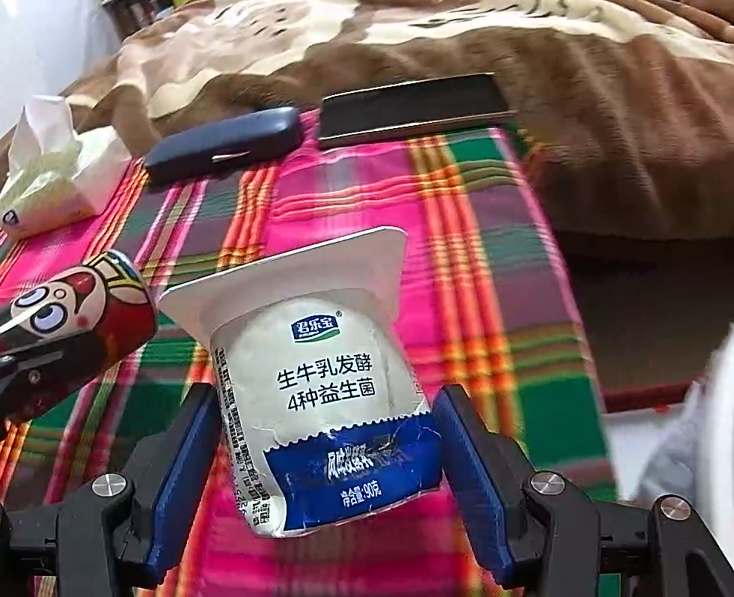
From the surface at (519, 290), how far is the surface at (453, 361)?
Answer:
Approximately 5.2 cm
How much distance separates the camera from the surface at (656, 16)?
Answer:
Approximately 58.0 cm
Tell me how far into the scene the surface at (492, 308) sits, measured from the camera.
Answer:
Approximately 21.5 cm
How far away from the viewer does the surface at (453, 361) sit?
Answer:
Approximately 20.0 cm
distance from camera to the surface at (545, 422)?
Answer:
Approximately 17.1 cm
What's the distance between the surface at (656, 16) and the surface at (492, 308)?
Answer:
Approximately 76.8 cm
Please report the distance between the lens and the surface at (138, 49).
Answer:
Approximately 85.1 cm
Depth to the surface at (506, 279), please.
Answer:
Approximately 22.4 cm
